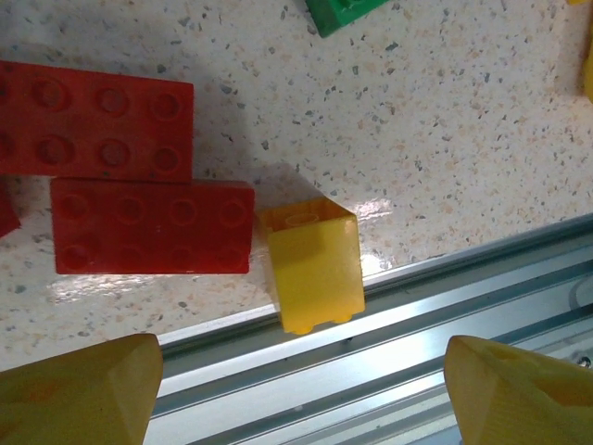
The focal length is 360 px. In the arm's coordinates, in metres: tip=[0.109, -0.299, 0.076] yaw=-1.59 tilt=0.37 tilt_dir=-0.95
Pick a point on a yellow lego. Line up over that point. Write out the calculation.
Yellow lego: pixel (310, 264)
Where the gripper would land: (273, 298)
Error right in the picture: about 0.013 m
Error up in the picture: about 0.011 m
Picture right, in the arm's axes = (cos(yaw), sin(yaw)) = (cos(-1.59), sin(-1.59)) = (-0.019, -1.000)
Picture up, in the arm's axes = (-sin(yaw), cos(yaw)) = (1.000, -0.019)
Move = error right * picture right + error up * picture up = 0.013 * (-0.019, -1.000) + 0.011 * (1.000, -0.019) = (0.011, -0.013) m
New position = tip + move = (0.109, -0.299) + (0.011, -0.013) = (0.120, -0.312) m
Distance to move = sqrt(0.011^2 + (-0.013)^2) = 0.017 m
Lined up already (within 0.02 m)? 0.017 < 0.02, so yes
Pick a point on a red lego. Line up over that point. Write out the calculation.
Red lego: pixel (153, 225)
Where the gripper would land: (273, 298)
Error right in the picture: about -0.037 m
Error up in the picture: about 0.025 m
Picture right, in the arm's axes = (cos(yaw), sin(yaw)) = (cos(-1.59), sin(-1.59)) = (-0.019, -1.000)
Picture up, in the arm's axes = (-sin(yaw), cos(yaw)) = (1.000, -0.019)
Move = error right * picture right + error up * picture up = -0.037 * (-0.019, -1.000) + 0.025 * (1.000, -0.019) = (0.026, 0.037) m
New position = tip + move = (0.109, -0.299) + (0.026, 0.037) = (0.135, -0.262) m
Distance to move = sqrt(0.026^2 + 0.037^2) = 0.045 m
Lined up already (within 0.02 m)? 0.045 >= 0.02, so no
